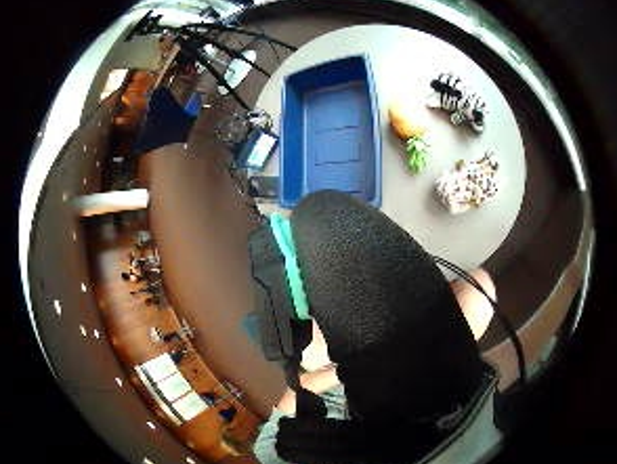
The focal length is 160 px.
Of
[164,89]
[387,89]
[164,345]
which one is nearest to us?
[387,89]

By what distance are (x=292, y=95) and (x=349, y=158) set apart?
25.6cm

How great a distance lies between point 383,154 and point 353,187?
0.367 feet

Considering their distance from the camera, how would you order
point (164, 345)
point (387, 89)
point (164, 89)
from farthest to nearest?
point (164, 345)
point (164, 89)
point (387, 89)

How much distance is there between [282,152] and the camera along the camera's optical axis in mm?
386

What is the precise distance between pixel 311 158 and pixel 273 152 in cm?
14.1

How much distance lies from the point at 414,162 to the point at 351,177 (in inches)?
6.26

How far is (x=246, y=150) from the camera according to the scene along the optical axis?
43.6 cm

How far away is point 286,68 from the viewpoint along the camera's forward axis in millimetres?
394

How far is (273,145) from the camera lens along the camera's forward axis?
47.4 centimetres

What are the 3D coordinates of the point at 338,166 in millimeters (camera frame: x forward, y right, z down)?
(414, 85, -171)

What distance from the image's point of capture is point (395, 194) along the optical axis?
0.36 meters

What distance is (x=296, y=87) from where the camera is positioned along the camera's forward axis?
0.38 meters

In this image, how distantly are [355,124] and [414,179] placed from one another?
0.20 metres

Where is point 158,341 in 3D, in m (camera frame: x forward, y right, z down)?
(2.311, -3.281, 2.728)

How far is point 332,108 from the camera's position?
0.39 m

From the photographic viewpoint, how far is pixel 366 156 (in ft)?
1.25

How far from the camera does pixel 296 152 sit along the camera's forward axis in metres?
0.42

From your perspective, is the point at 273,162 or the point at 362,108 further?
the point at 273,162

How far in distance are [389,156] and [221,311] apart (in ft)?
7.91

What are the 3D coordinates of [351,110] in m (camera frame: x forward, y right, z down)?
(0.369, 0.131, -0.325)

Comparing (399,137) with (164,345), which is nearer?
(399,137)

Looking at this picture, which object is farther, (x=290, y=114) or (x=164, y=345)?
(x=164, y=345)
